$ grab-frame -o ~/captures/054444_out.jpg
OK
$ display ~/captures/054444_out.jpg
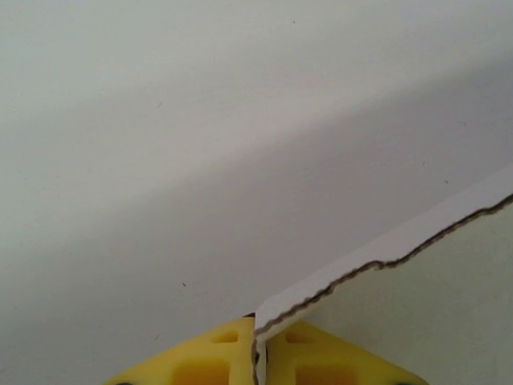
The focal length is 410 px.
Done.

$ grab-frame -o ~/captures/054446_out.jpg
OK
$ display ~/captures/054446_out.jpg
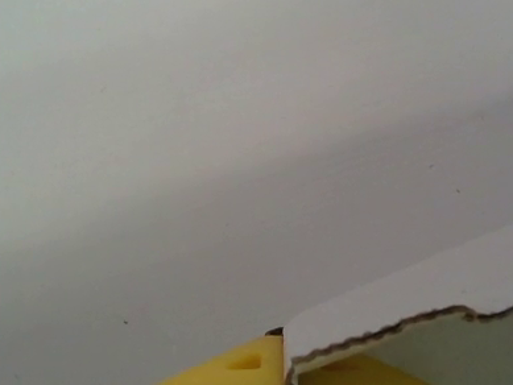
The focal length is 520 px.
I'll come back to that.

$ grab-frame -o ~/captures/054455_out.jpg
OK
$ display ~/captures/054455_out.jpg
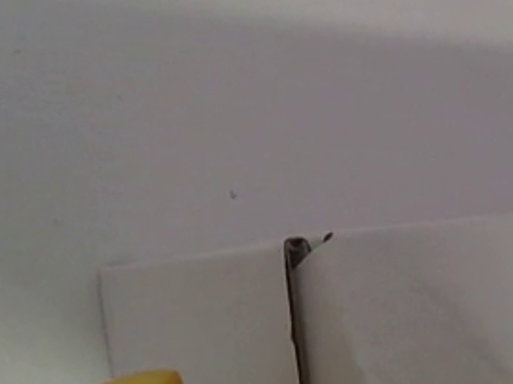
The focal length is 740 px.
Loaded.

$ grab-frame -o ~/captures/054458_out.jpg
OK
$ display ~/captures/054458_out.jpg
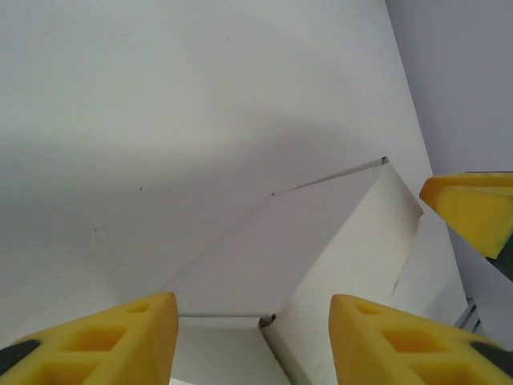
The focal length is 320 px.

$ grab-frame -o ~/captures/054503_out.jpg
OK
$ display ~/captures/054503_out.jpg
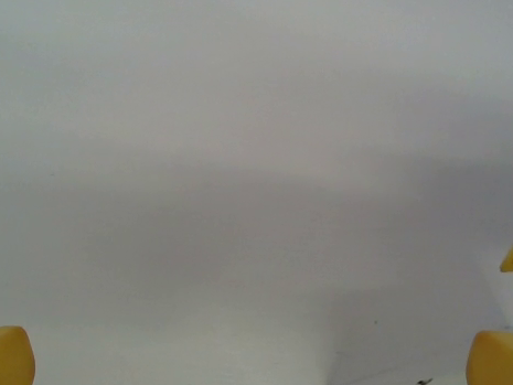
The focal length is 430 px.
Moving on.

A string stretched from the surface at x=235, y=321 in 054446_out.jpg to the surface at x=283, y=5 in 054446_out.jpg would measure 0.133 metres.
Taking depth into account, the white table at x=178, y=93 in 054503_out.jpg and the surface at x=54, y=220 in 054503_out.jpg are 0.124 metres apart.
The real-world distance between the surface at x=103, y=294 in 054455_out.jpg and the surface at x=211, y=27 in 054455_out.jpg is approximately 0.073 metres.
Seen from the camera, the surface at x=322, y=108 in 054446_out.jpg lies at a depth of 0.206 metres.
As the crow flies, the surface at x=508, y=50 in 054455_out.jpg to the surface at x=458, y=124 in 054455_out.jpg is 0.036 metres.
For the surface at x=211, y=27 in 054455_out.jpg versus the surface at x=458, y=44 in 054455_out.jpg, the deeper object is the surface at x=458, y=44 in 054455_out.jpg.
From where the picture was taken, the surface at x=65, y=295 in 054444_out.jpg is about 0.192 metres away.
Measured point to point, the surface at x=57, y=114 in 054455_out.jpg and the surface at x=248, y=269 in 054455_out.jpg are 0.088 metres apart.
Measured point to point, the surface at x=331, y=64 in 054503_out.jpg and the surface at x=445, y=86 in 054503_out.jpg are 0.112 metres apart.
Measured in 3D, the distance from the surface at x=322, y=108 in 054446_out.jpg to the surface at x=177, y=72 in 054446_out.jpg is 0.063 metres.
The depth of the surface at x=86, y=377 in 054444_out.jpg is 0.180 metres.
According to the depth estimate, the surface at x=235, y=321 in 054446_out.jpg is 0.186 metres from the camera.
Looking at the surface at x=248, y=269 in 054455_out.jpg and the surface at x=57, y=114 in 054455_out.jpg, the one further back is the surface at x=57, y=114 in 054455_out.jpg.
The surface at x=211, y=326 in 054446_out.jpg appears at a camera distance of 0.186 metres.
